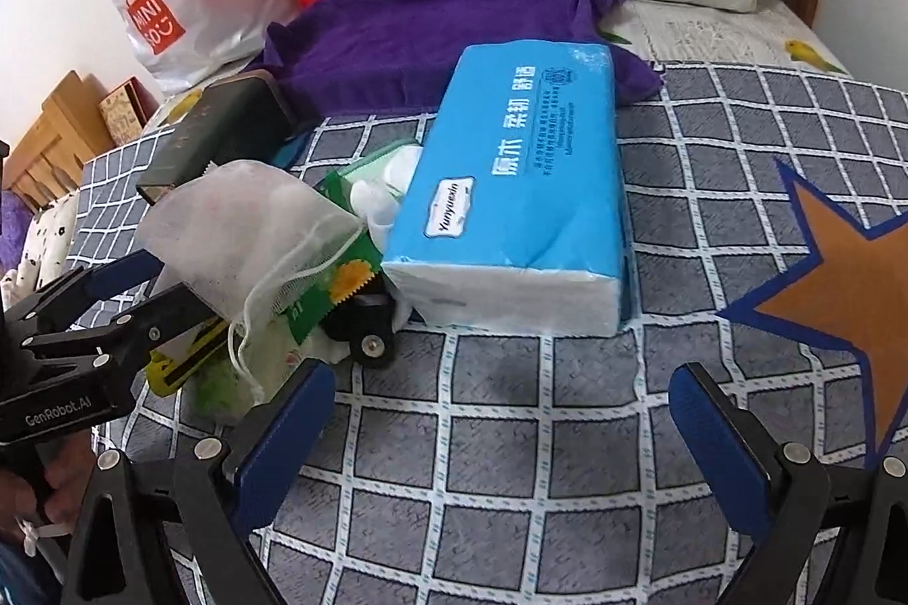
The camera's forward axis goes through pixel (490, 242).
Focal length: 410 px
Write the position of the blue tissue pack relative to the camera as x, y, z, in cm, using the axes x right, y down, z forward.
[0.7, -2.2, 15.0]

